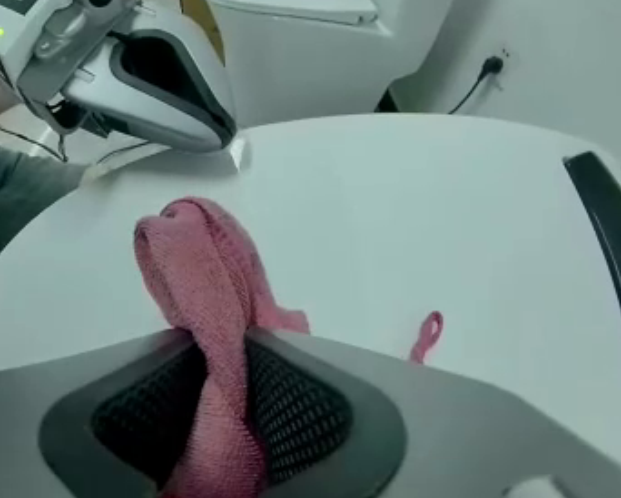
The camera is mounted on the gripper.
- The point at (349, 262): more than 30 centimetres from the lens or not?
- No.
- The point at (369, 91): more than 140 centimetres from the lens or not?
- No.
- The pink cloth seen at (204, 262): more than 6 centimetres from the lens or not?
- Yes.
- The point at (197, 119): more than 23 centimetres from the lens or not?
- No.
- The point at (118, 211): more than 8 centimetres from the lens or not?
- Yes.
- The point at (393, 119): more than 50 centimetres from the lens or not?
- No.
